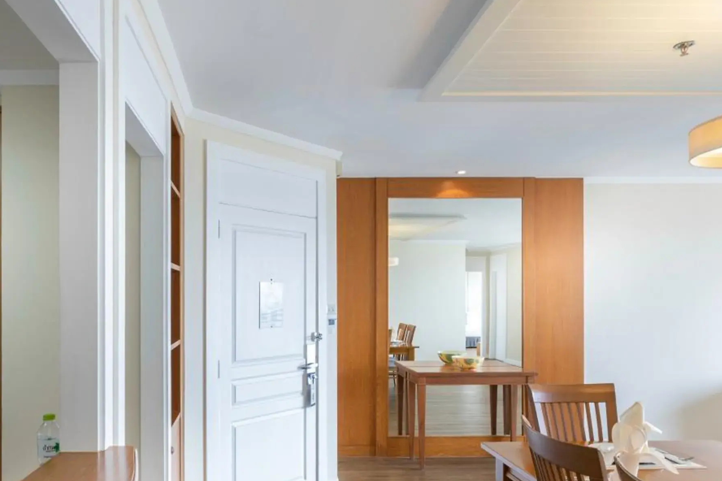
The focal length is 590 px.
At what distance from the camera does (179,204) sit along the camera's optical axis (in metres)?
3.10

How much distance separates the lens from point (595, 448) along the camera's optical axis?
1899 mm

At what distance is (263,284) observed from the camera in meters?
3.74

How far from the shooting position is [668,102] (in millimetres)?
3493

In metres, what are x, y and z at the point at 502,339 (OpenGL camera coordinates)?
(1.22, -0.89, -5.39)

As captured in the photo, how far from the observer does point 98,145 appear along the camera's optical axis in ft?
4.75

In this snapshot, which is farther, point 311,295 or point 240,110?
point 311,295

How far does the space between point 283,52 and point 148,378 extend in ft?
5.12

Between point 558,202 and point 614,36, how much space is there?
328 cm

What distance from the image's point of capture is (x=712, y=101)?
3.47 meters

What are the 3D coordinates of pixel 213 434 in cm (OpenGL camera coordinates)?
(-87, -113, -328)

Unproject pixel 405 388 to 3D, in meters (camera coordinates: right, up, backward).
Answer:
(0.37, -1.31, -5.22)

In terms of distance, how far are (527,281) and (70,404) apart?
4701 millimetres

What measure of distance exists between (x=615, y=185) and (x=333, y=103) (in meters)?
3.48

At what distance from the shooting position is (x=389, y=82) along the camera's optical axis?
3.06 m

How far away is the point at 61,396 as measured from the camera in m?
1.37

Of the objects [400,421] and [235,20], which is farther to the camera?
[400,421]

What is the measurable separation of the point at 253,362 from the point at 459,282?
7.80 ft

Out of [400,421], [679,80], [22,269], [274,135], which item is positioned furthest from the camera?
[400,421]

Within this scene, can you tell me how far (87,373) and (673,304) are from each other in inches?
221

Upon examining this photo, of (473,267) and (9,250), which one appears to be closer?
(9,250)

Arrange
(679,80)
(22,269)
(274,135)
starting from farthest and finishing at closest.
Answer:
(274,135)
(679,80)
(22,269)

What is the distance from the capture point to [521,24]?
2.33 meters
